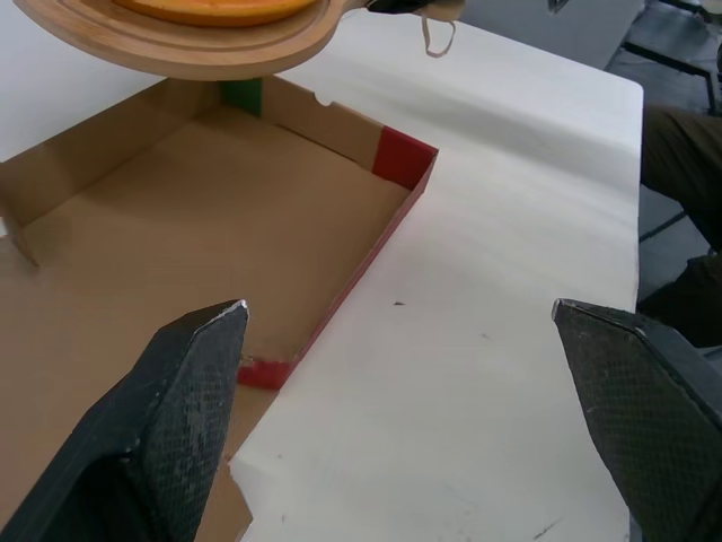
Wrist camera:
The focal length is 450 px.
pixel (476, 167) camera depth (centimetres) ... 40
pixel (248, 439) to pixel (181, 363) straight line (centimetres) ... 18
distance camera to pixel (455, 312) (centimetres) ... 30
